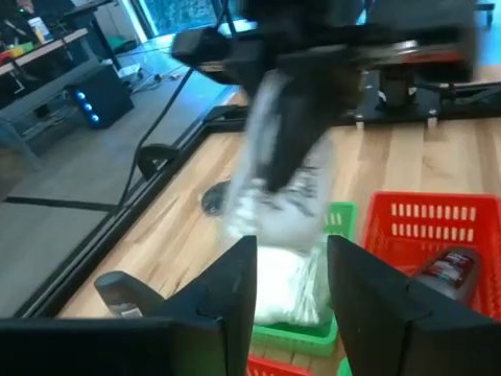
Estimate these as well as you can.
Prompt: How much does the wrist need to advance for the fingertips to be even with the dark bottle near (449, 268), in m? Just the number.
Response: 0.148

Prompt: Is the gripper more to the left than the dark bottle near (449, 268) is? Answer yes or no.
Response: Yes.

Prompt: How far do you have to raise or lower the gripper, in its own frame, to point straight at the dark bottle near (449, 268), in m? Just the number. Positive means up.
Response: -0.102

